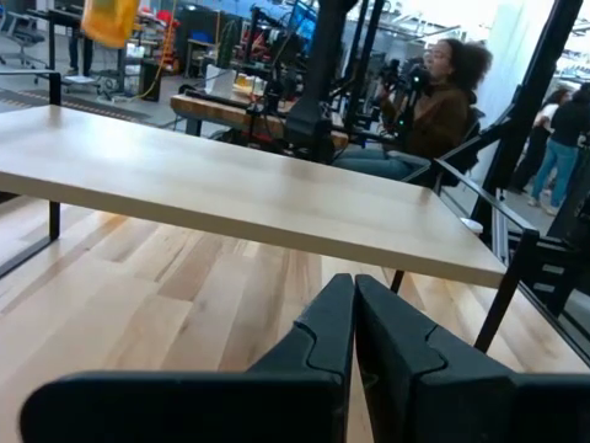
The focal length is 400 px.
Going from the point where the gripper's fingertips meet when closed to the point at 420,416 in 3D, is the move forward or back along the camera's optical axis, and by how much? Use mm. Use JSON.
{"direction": "back", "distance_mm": 53}

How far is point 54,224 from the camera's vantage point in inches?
18.42

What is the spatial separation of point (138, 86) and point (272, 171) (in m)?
5.700

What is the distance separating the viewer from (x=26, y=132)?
317 mm

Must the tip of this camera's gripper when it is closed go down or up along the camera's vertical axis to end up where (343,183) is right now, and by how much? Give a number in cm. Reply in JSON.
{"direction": "up", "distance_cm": 5.4}

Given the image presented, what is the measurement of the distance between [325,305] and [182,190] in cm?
21.4

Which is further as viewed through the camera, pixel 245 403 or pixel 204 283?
pixel 204 283

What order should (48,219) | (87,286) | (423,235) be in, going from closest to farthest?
(423,235), (87,286), (48,219)

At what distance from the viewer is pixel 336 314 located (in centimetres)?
7.7

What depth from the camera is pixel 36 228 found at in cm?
46.2

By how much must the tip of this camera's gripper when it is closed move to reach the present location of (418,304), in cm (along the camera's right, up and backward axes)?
(13.2, -8.1, -36.4)

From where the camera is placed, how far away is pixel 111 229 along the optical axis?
49.4 cm

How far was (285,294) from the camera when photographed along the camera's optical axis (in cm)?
44.1

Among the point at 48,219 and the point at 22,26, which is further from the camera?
the point at 22,26

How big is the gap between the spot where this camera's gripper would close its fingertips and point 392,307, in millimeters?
28

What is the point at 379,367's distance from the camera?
7.5 centimetres

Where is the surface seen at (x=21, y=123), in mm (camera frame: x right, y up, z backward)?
(-219, 79, -334)

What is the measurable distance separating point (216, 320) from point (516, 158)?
630mm

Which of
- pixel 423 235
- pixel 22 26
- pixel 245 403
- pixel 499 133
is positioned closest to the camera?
pixel 245 403

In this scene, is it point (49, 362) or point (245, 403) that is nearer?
point (245, 403)

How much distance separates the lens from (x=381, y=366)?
7.4 centimetres

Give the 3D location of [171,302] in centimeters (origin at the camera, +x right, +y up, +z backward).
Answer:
(-11.8, -7.7, -39.0)

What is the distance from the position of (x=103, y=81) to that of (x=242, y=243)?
564.2cm

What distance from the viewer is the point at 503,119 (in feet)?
2.302

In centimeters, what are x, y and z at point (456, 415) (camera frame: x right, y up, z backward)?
(1.9, -2.2, -4.4)

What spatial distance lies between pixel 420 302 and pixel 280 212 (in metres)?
0.283

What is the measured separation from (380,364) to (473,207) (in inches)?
32.00
